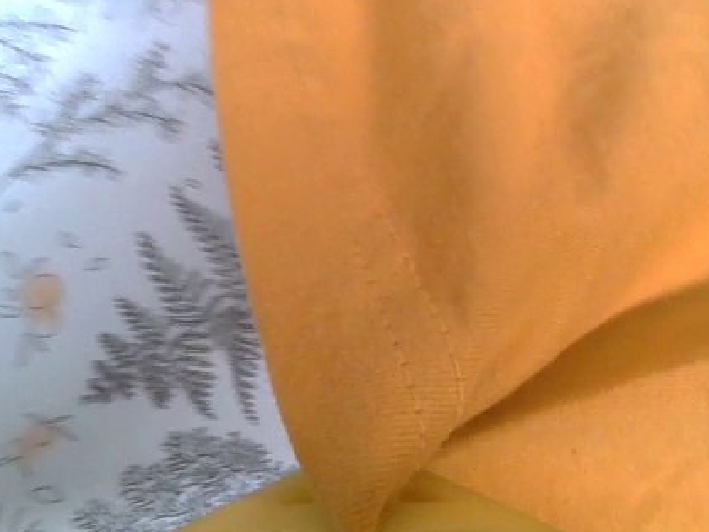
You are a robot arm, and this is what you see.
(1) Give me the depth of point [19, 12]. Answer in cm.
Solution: 22.0
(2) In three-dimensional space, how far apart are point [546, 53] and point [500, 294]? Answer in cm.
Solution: 7.9
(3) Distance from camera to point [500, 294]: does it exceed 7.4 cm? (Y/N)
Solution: Y.
